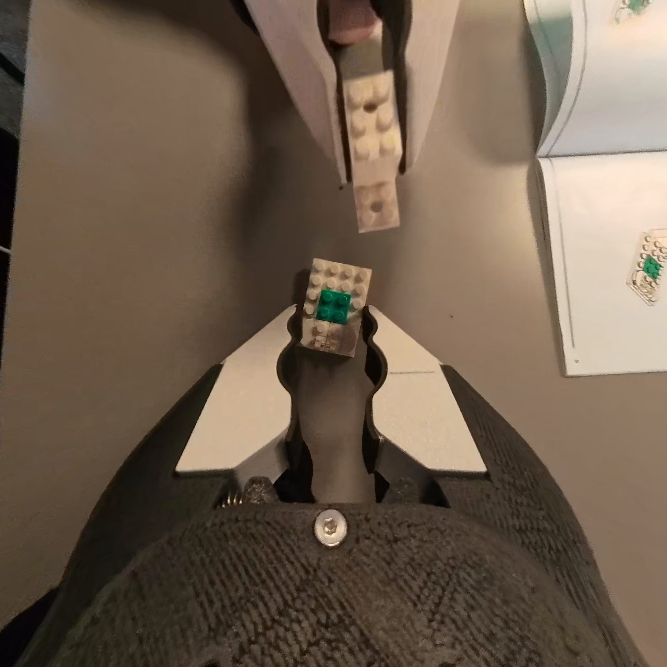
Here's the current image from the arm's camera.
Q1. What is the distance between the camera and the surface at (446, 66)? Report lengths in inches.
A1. It's 6.8 in away.

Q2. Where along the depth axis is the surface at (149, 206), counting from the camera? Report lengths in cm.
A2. Approximately 16.1 cm.

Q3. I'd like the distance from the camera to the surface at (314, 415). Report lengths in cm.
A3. I'd estimate 15.1 cm.

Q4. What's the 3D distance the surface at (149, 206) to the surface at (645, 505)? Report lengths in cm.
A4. Around 31.6 cm, point to point.

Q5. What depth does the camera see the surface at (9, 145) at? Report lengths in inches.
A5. The surface at (9, 145) sits about 7.7 in away.

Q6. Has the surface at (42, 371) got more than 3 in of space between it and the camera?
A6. yes

